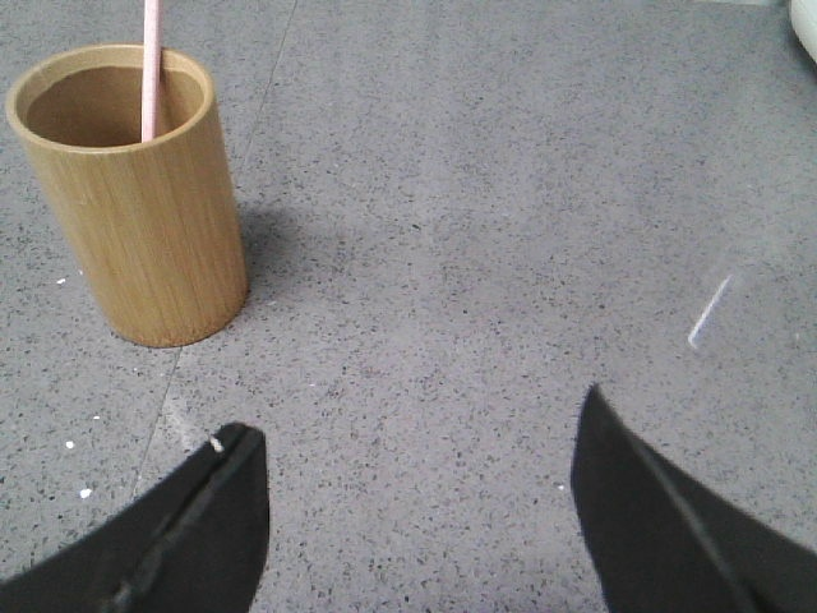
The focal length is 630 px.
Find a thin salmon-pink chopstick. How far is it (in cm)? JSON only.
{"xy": [148, 73], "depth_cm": 28.6}
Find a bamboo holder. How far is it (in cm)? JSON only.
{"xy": [146, 213], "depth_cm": 26.7}
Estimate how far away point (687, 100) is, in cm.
53.1
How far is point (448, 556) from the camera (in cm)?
28.1
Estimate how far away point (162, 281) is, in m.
0.301
